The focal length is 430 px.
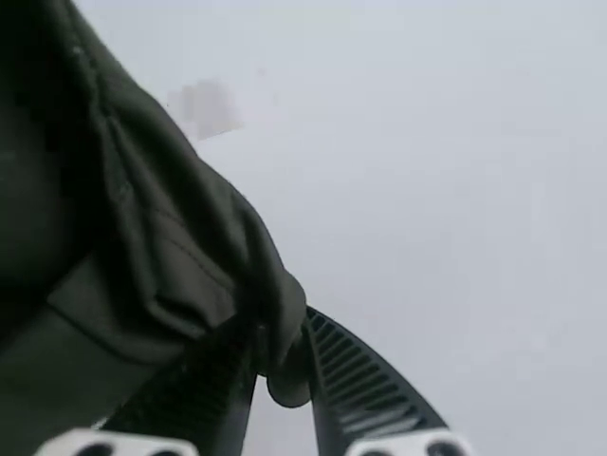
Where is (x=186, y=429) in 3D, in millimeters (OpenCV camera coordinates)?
(-23, 37, 79)

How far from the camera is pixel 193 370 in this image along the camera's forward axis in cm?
9.5

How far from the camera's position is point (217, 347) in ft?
0.346

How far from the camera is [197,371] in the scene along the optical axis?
95 millimetres

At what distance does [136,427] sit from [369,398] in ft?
0.149

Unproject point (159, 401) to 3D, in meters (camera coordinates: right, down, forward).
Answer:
(-0.030, 0.034, 0.084)

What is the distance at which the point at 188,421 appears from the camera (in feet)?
0.266

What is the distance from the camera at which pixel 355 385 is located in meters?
0.094

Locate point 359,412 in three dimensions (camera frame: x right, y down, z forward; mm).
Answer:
(9, 37, 86)

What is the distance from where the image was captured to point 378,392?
0.091 meters

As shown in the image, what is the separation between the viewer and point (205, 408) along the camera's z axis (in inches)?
3.35

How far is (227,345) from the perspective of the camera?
107 mm

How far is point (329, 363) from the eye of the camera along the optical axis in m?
0.100
